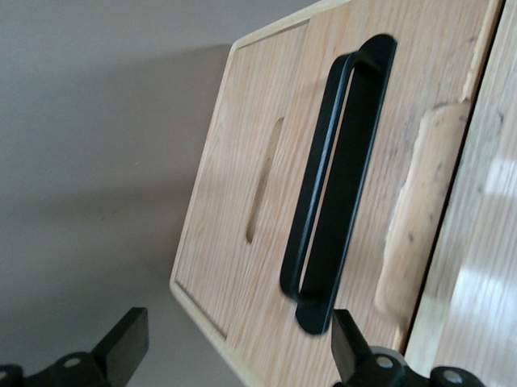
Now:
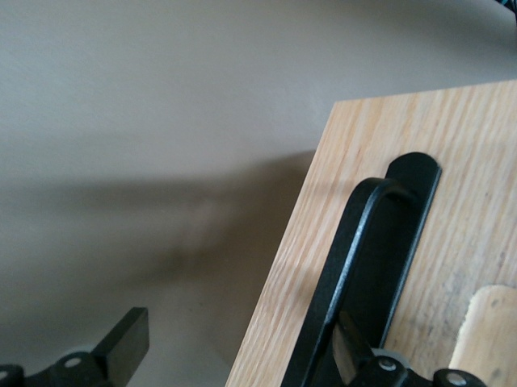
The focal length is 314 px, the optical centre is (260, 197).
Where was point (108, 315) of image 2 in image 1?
[3, 227]
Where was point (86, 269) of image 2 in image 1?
out of view
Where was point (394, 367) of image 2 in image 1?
on the gripper
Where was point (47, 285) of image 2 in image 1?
out of view
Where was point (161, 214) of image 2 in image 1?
[48, 112]
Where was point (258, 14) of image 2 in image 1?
out of view
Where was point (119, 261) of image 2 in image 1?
[2, 165]
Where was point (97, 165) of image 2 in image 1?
out of view
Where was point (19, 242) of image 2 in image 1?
out of view
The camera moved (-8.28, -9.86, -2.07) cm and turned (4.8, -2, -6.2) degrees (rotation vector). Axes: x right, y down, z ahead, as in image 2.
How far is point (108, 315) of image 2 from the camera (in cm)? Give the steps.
Match in image 1: (3, 227)
Lens distortion: small
With the camera's turn undone = (3, 227) rotated by (-4.8, 2, 6.2) degrees = (16, 226)
Parallax in x = 16 - 108 = -92 px
Pixels from centre = 16 - 260 = -244 px
Depth = (focal length · move right - pixels from centre · move ahead) / parallax = (314 · (-8.28) - (-244) · (-2.07)) / (-92) = (-2599.92 - 505.08) / (-92) = -3105 / (-92) = 33.8 cm
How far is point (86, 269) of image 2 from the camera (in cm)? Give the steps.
Match in image 1: out of view, so can't triangulate
Depth ≈ 31.3 cm
